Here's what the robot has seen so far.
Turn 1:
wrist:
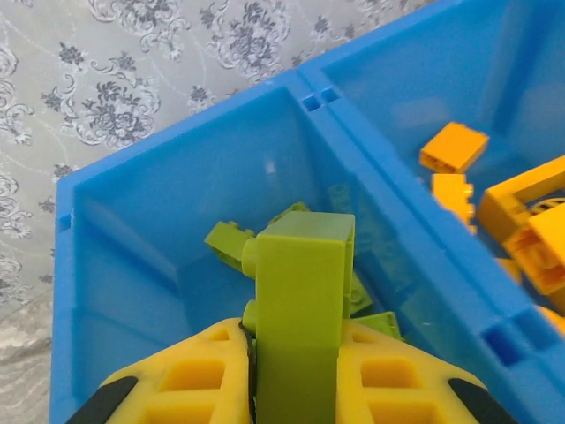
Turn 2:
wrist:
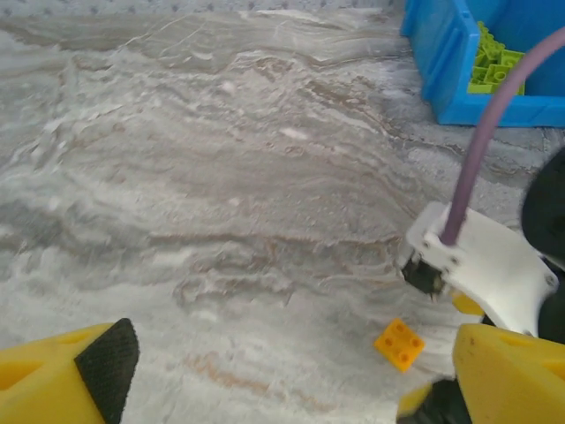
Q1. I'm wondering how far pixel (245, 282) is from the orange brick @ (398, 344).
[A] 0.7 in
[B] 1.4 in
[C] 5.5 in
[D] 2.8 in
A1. [C] 5.5 in

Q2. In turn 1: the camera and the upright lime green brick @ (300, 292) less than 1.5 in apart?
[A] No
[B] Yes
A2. [A] No

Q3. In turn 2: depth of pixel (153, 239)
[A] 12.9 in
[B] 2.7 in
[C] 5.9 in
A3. [A] 12.9 in

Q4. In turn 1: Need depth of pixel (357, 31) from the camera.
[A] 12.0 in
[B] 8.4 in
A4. [A] 12.0 in

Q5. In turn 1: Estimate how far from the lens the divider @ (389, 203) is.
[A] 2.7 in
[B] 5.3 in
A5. [B] 5.3 in

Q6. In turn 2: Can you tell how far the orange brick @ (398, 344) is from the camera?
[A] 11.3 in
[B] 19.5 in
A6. [A] 11.3 in

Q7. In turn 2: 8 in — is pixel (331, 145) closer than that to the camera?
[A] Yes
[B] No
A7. [B] No

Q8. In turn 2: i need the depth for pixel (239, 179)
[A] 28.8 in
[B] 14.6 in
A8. [B] 14.6 in

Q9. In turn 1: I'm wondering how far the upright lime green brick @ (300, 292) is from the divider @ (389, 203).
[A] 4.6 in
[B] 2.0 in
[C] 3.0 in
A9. [C] 3.0 in

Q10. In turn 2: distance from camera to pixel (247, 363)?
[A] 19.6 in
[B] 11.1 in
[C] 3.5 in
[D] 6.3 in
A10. [B] 11.1 in

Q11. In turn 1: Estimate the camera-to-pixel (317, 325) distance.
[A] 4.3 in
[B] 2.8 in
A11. [B] 2.8 in

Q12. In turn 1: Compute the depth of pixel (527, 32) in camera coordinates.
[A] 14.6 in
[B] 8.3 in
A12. [B] 8.3 in

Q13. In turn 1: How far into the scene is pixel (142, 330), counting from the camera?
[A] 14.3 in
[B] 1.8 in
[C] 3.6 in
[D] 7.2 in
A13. [D] 7.2 in

